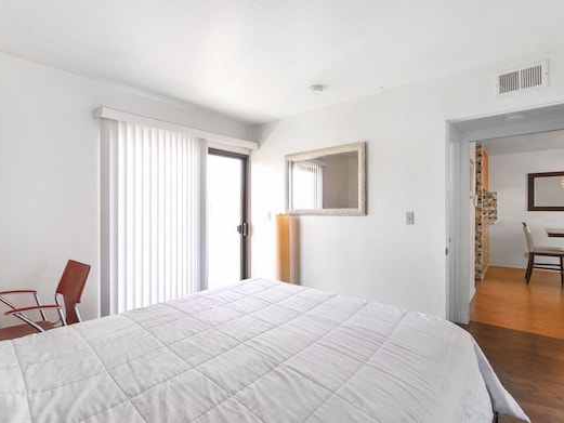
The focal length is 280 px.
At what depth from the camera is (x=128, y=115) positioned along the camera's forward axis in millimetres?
2595

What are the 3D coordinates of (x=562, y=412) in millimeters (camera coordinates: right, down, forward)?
(1695, 1221, 1762)

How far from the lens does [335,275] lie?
3280 millimetres

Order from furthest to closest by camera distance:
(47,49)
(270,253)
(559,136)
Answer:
(559,136) → (270,253) → (47,49)

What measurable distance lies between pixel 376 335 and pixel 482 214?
505 centimetres

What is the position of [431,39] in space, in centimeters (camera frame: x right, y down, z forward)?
(106, -122, 203)

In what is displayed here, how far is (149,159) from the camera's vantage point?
287cm

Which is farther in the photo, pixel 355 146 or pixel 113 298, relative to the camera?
pixel 355 146

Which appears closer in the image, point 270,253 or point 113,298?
point 113,298

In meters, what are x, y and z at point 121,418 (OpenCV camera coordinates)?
(-0.48, 0.62, 0.81)

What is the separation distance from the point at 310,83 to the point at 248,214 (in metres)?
2.03

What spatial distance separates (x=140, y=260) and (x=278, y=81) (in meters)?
2.25

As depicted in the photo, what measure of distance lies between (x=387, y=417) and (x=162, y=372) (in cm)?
79

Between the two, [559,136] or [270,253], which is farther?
[559,136]

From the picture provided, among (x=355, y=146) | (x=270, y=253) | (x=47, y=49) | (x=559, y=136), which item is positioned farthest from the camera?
(x=559, y=136)

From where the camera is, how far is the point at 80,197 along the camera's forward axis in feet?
7.95

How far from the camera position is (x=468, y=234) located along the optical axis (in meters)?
3.22

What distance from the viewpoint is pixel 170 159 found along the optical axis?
3033mm

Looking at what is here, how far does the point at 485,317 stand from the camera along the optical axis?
10.8 feet

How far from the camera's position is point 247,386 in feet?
3.21

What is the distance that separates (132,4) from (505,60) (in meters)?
2.78

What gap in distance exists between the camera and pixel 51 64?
2.21 meters

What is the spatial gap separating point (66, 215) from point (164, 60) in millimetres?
1569
